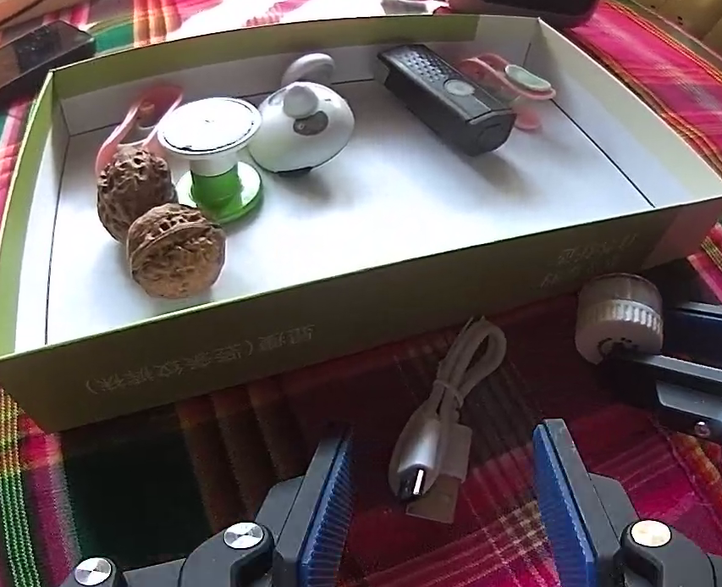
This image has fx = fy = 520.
> What's the camera's distance to the spot at pixel (x=234, y=506) (mm)?
118 mm
> Say the depth of the spot at pixel (x=673, y=218). [mm]
149 mm
> How much distance separates the camera from the spot at pixel (x=178, y=280) (mm)?
137 mm
> For this image, is the camera closer to the spot at pixel (x=272, y=401) or not, when compared with the spot at pixel (x=347, y=584)? Yes or no?
no
> distance from the spot at pixel (x=361, y=444) to the spot at pixel (x=173, y=465) (mm)?
49 mm
> need distance the spot at pixel (x=178, y=280) to the spot at pixel (x=347, y=584)
[mm]
89 mm
> I'd like the distance from the camera to the spot at pixel (x=173, y=465). [mm]
123 mm
> What's the camera depth reading for the spot at pixel (x=361, y=444) (mm)?
130 mm
